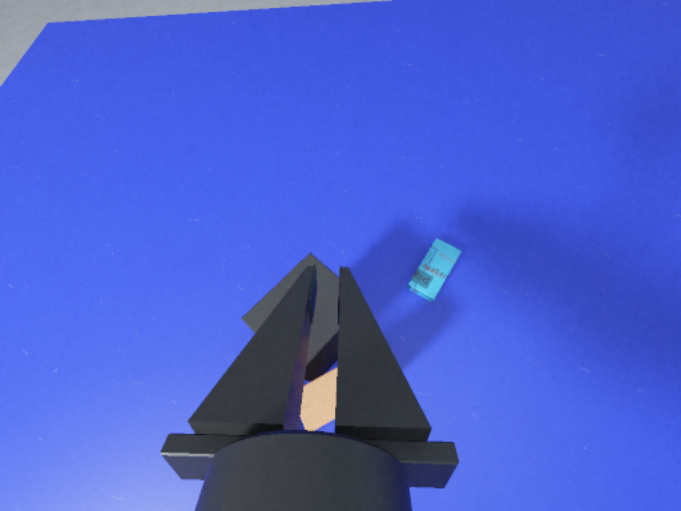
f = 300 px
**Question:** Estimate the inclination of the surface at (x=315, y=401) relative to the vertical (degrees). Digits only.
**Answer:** 90

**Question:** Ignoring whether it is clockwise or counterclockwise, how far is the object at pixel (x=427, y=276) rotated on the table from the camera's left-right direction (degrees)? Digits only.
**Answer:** 56

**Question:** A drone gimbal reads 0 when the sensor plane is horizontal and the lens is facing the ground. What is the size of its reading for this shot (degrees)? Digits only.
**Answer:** 25

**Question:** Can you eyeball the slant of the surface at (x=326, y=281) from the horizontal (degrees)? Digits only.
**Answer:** 0

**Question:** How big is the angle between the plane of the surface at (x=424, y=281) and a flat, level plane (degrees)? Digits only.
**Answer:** 0

